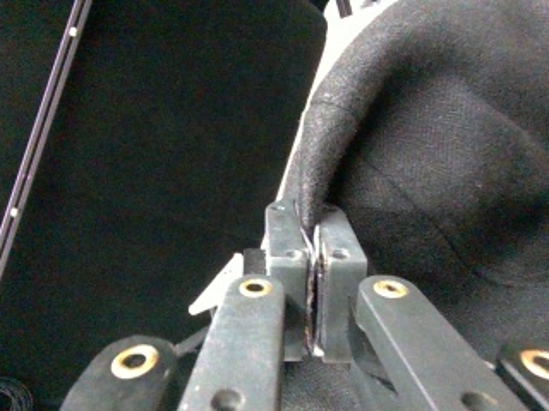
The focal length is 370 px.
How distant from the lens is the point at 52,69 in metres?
0.987

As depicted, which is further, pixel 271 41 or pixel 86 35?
pixel 271 41

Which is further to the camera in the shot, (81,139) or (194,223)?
(194,223)

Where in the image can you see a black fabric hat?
(472, 146)

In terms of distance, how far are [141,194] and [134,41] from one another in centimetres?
46.6

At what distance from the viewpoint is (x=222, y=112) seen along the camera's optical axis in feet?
4.178

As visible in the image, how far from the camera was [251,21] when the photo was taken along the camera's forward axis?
1.245m

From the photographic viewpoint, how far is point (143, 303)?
1306mm

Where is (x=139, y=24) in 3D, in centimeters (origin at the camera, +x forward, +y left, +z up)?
(109.1, 39.9, 53.6)

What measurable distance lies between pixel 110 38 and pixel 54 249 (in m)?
0.654

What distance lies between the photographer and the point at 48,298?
115.5 centimetres

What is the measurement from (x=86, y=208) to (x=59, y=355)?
514mm

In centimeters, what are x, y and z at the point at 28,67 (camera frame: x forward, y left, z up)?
(96.9, 65.3, 36.7)

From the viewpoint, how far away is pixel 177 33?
3.758 ft

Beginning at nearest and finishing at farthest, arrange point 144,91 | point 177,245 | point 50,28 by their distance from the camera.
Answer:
1. point 50,28
2. point 144,91
3. point 177,245

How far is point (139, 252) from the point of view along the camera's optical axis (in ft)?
4.126

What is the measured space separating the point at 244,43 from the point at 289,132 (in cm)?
35.2

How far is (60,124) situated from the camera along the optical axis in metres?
1.055
